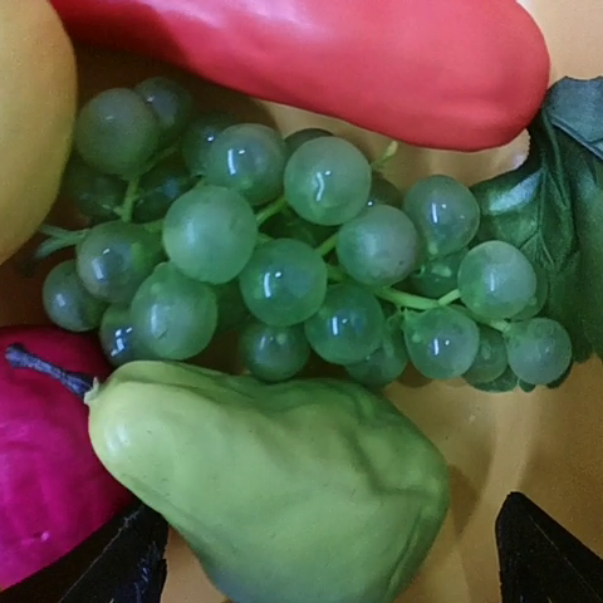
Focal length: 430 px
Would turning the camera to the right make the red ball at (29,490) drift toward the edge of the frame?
Yes
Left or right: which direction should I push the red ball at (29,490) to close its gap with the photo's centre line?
Right
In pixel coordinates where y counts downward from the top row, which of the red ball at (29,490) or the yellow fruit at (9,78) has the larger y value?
The red ball
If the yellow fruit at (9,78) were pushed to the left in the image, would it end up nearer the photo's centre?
No
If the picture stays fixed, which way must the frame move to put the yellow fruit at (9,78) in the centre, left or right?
Left
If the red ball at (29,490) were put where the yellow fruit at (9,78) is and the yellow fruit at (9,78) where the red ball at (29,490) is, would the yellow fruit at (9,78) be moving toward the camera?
No
